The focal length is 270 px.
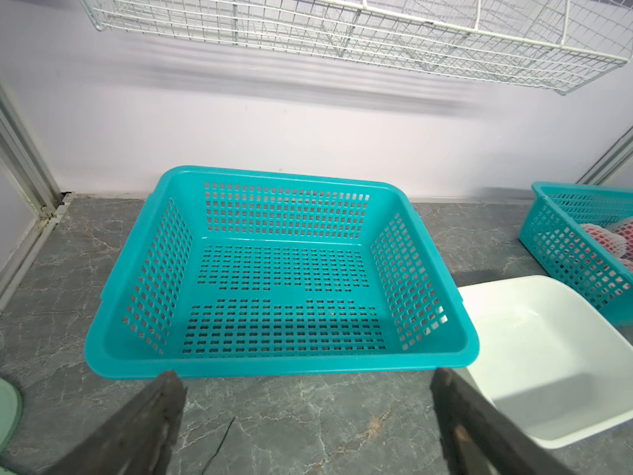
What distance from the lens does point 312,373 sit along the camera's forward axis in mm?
222

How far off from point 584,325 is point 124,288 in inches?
22.91

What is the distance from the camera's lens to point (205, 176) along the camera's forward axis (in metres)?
0.367

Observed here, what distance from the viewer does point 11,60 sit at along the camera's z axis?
323 millimetres

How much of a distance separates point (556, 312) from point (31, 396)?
0.671 metres

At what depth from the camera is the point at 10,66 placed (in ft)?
1.070

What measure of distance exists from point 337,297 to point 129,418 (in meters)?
0.341

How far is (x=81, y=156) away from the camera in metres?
0.416

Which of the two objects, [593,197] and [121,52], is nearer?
[121,52]

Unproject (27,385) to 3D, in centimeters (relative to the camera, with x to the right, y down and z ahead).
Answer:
(-29.4, 14.1, 25.4)

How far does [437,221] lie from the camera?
57.1cm

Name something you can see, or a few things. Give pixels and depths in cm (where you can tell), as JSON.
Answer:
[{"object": "wire rack", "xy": [370, 36]}, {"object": "wall", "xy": [289, 123], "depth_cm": 46.3}]

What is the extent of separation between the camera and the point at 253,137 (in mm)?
465

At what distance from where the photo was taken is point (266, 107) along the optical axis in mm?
436

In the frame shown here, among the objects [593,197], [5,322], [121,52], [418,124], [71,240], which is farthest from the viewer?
[593,197]

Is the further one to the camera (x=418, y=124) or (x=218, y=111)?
(x=418, y=124)

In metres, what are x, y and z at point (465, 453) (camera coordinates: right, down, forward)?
(0.044, 0.060, 0.082)

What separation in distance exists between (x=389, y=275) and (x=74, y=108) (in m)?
0.524
